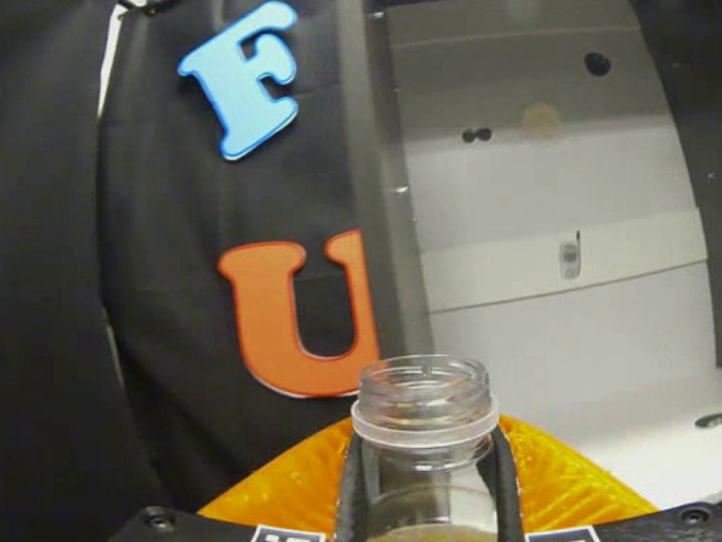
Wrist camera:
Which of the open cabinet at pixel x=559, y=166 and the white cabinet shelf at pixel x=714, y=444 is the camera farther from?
the open cabinet

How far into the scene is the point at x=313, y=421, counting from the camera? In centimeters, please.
68.1 centimeters

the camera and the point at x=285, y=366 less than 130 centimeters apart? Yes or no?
yes

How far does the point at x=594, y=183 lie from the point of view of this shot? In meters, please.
0.464 meters

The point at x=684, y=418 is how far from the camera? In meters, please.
0.350 meters

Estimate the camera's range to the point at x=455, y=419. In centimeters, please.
10.9 centimeters

